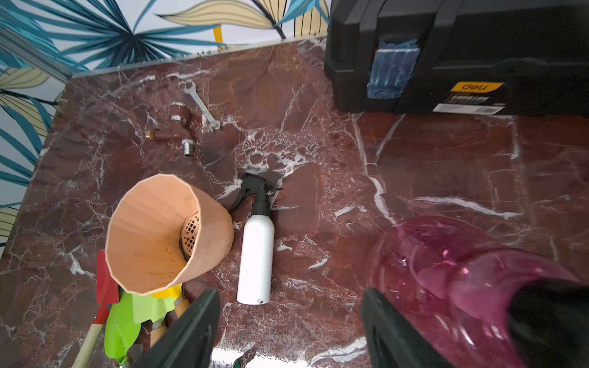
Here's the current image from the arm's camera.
- what's the side-to-side gap from the fingers to the white spray bottle seen at [256, 246]
Use metres. Reply in plain English.
- The side-to-side move that centers the gripper on the white spray bottle seen at [256, 246] is 0.050 metres left.
- How much does the wrist need to advance for the fingertips to be even with the white spray bottle seen at [256, 246]? Use metres. Reply in plain English.
- For the fingertips to be even with the white spray bottle seen at [256, 246], the arm must advance 0.170 metres.
